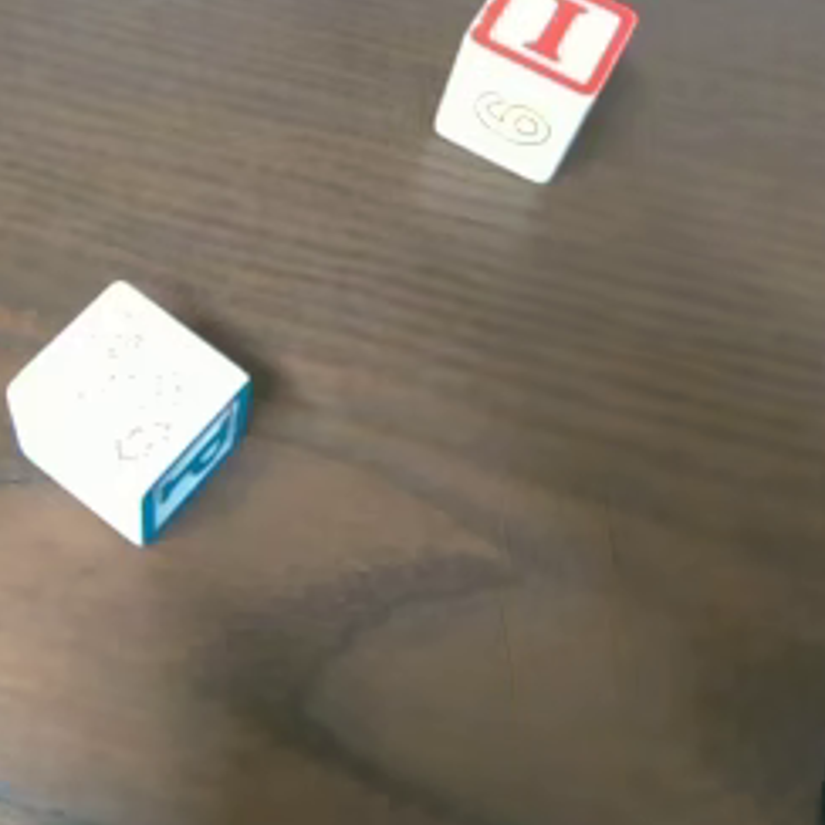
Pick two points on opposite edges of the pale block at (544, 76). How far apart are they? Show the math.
Real size ≈ 2.9 cm
Edges: (468, 38), (592, 100)
Size in pixels = √((592 - 468)² + (100 - 38)²) = 139 px
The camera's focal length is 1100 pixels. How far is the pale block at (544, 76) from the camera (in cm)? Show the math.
Depth = focal length · real size / size in pixels = 1100 · 2.9 / 139 = 22.9 cm
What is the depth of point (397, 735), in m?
0.196
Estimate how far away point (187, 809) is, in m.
0.187
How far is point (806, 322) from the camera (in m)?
0.243
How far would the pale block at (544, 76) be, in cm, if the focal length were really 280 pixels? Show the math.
Depth = focal length · real size / size in pixels = 280 · 2.9 / 139 = 5.8 cm
